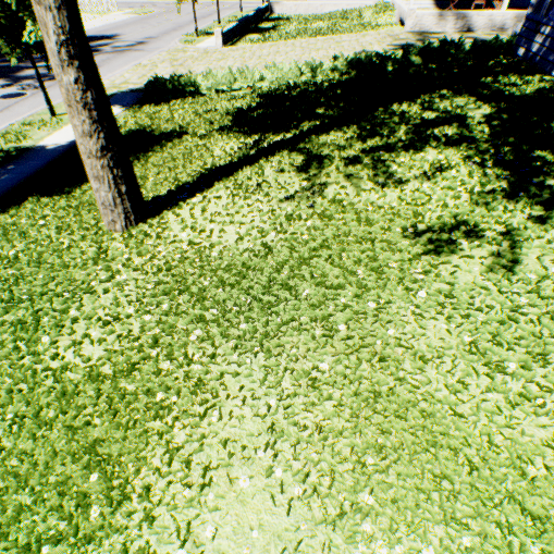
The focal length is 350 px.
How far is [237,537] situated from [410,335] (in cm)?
260

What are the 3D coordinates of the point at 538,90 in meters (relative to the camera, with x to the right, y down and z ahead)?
(6.76, -4.78, 9.68)

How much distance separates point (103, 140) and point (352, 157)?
4.71 m

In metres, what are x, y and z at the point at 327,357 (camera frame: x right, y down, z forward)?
(0.54, 0.89, 3.78)

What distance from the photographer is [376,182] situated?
6.52 metres

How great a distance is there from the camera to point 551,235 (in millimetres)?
4977

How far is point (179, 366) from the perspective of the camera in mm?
3840

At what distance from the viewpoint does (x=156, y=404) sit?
3521mm

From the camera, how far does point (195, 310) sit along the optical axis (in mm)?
4578

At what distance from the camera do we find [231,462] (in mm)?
2956

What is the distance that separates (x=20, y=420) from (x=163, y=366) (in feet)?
5.20

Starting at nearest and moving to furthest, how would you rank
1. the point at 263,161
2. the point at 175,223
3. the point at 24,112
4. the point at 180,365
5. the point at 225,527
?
the point at 225,527
the point at 180,365
the point at 175,223
the point at 263,161
the point at 24,112

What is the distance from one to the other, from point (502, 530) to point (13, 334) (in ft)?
18.7

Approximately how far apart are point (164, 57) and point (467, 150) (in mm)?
19440

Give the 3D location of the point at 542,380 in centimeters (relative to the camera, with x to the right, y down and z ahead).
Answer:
(252, 100, 335)

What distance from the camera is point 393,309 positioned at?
421cm

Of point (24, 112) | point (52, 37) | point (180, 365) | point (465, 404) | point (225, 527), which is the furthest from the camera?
point (24, 112)

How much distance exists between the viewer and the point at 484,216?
550 cm

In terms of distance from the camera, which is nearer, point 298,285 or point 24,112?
point 298,285

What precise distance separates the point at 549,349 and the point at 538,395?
629mm

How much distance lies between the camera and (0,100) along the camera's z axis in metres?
14.2

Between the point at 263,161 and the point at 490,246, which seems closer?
the point at 490,246

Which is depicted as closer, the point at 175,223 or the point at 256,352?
the point at 256,352
